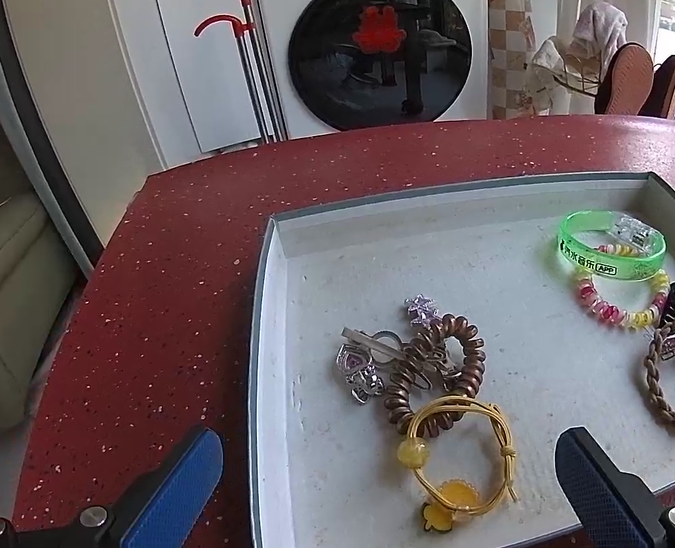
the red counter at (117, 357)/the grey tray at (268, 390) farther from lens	the red counter
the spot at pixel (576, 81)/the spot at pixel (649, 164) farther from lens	the spot at pixel (576, 81)
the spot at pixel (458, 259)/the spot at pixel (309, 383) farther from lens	the spot at pixel (458, 259)
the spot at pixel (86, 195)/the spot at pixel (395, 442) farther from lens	the spot at pixel (86, 195)
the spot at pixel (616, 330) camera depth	18.5 centimeters
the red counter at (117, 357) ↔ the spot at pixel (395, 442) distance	19.6 centimeters
